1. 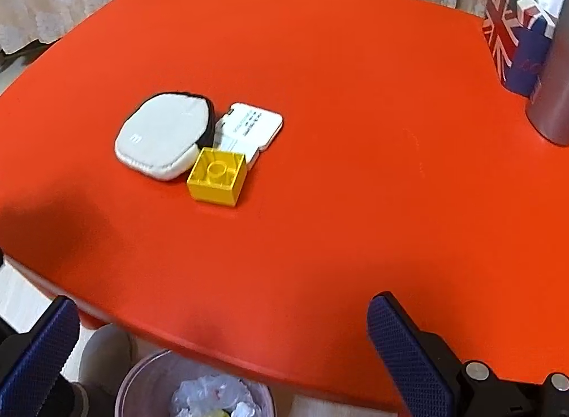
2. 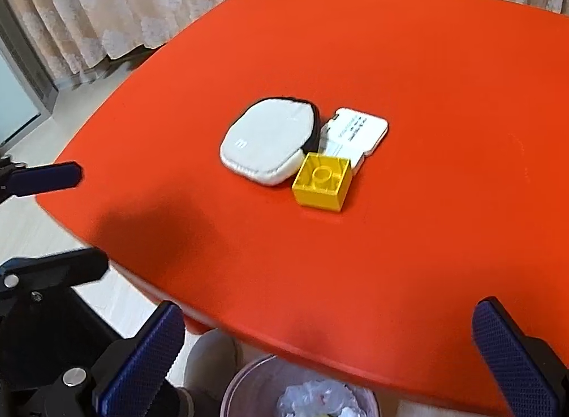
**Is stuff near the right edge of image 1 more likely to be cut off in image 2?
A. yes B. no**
A.

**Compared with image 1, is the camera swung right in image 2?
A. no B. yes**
A.

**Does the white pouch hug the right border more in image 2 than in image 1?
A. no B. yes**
B.

